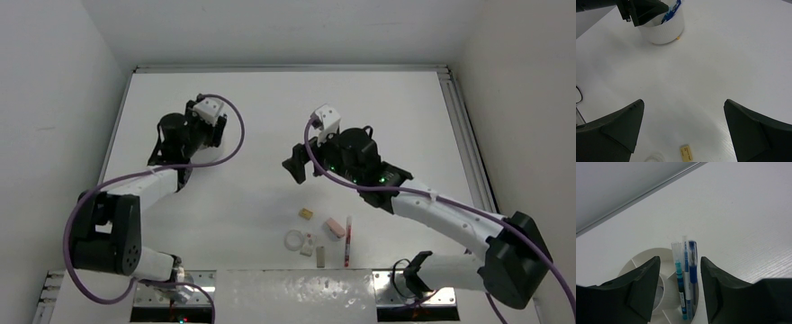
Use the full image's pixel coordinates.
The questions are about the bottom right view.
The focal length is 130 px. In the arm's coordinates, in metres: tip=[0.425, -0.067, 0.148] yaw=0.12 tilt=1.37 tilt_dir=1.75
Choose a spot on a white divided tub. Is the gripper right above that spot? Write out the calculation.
White divided tub: at (641, 258)
Where the gripper would land: (689, 270)
Error right in the picture ≈ -0.090 m
Error up in the picture ≈ 0.032 m
Picture right, in the arm's axes = (cos(yaw), sin(yaw)) = (cos(0.12), sin(0.12)) = (0.993, 0.120)
Picture up, in the arm's axes = (-sin(yaw), cos(yaw)) = (-0.120, 0.993)
Move = error right × picture right + error up × picture up = -0.090 × (0.993, 0.120) + 0.032 × (-0.120, 0.993) = (-0.093, 0.021) m
Target = tip + move = (0.425, -0.067) + (-0.093, 0.021) = (0.332, -0.046) m
Length of the move = √((-0.093)² + 0.021²) = 0.095 m
Lined up (within 0.02 m)? 0.095 ≥ 0.02, so no
